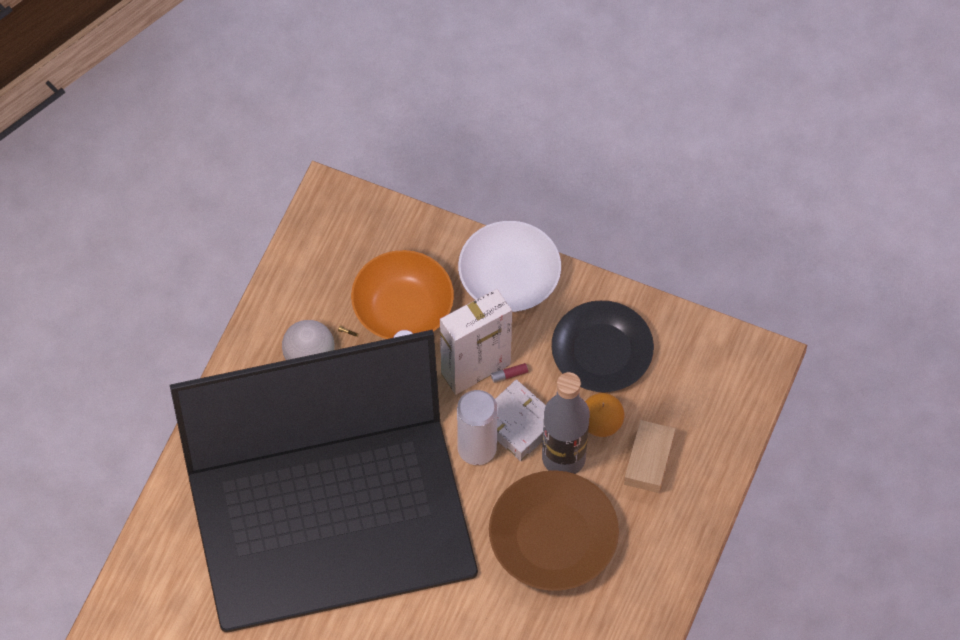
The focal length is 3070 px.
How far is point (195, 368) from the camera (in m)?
5.049
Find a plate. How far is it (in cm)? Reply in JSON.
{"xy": [603, 345], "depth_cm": 423.9}
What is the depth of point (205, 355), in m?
5.059
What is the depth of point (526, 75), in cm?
530.4
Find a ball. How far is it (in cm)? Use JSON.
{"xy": [306, 339], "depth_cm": 416.7}
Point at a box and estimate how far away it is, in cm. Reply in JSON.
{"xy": [476, 341], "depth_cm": 410.0}
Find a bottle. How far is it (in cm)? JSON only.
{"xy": [565, 427], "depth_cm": 402.3}
